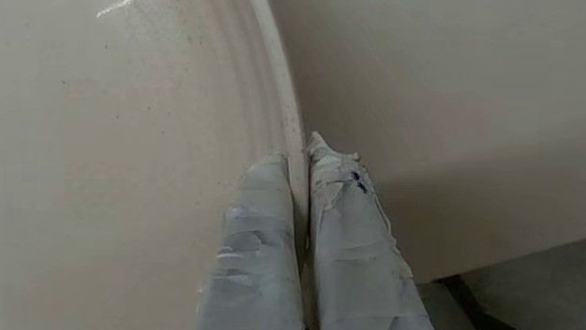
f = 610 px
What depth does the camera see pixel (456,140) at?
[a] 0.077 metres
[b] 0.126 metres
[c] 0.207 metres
c
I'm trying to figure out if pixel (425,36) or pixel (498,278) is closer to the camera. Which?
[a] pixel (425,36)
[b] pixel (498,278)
a
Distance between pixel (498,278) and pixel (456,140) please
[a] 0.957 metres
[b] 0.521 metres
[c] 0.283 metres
a
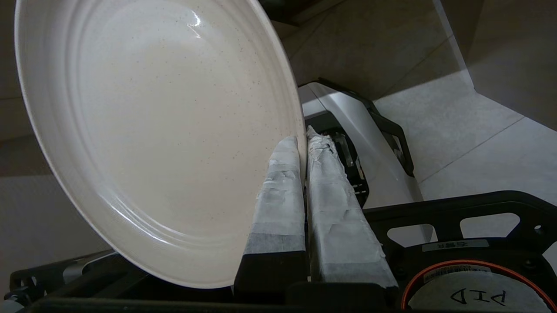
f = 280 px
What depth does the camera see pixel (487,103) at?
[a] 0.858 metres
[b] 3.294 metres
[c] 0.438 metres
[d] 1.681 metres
a
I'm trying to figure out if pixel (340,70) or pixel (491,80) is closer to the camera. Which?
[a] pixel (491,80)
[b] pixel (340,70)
a
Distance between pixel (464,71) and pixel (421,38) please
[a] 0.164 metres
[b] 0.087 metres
a
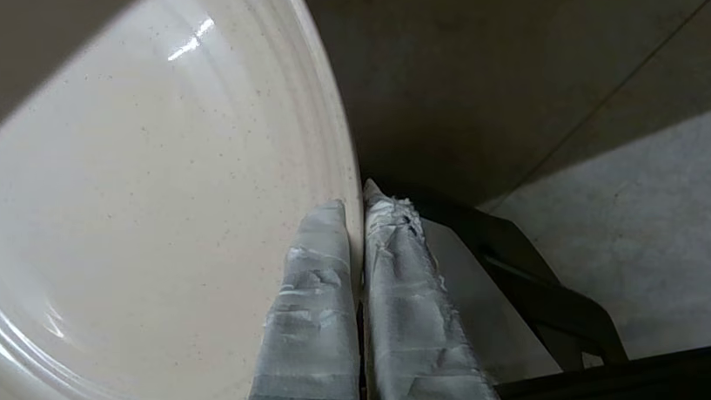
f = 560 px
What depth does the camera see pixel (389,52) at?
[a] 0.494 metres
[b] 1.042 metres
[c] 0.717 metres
c
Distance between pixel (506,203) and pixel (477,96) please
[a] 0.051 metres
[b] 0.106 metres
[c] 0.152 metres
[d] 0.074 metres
c
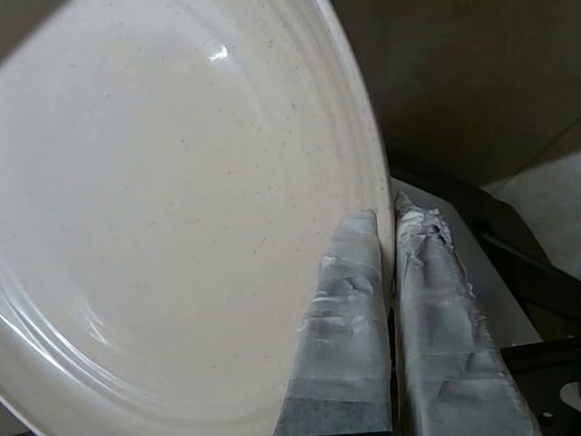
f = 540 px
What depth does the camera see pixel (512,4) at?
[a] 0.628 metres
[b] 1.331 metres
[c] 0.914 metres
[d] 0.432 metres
a
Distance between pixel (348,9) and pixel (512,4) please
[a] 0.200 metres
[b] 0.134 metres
a
